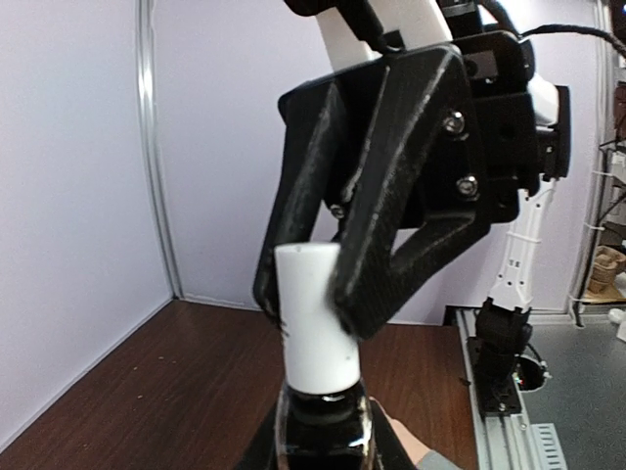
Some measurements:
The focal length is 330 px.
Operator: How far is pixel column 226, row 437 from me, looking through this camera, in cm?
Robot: 40.9 centimeters
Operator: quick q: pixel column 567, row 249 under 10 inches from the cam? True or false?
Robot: False
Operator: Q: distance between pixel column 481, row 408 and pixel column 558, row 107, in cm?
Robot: 43.7 centimeters
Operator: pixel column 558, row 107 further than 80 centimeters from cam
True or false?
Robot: False
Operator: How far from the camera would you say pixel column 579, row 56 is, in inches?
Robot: 17.3 inches
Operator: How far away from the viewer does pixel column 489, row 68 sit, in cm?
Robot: 8.8 centimeters
